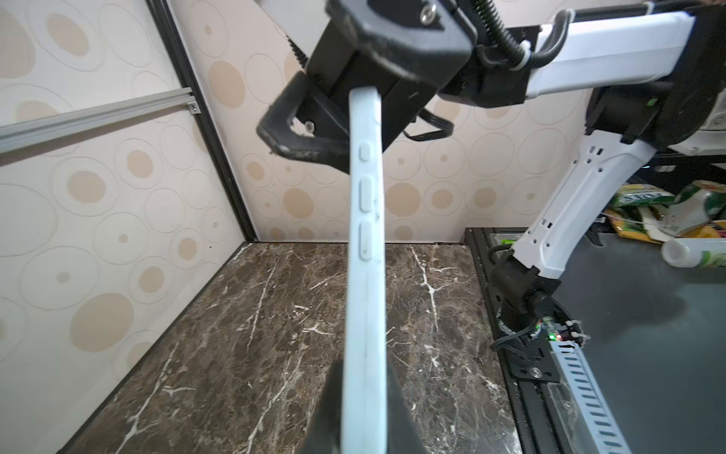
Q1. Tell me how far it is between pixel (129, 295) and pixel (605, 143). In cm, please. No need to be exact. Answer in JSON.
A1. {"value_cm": 88}

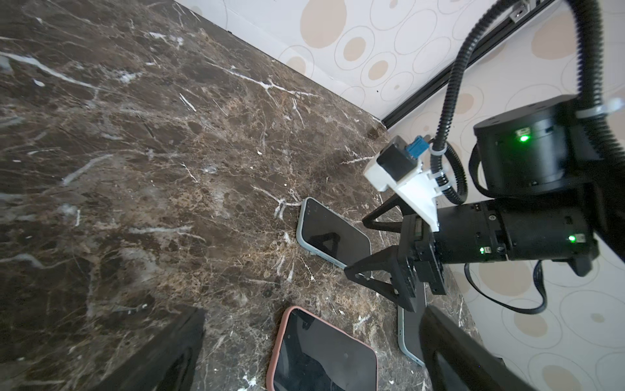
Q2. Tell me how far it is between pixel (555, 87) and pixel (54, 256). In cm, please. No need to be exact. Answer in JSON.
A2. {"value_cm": 90}

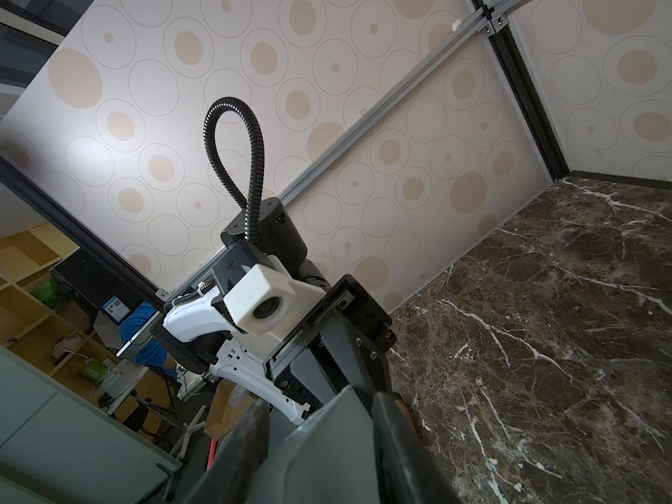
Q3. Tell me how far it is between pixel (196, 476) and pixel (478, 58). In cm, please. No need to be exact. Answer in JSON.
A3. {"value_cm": 279}

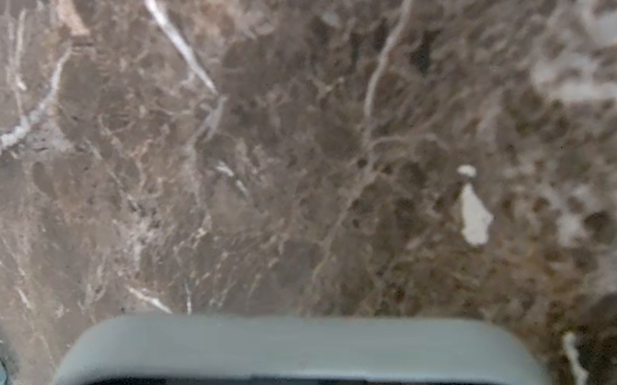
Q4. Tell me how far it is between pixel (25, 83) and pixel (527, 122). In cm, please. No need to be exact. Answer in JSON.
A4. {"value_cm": 18}

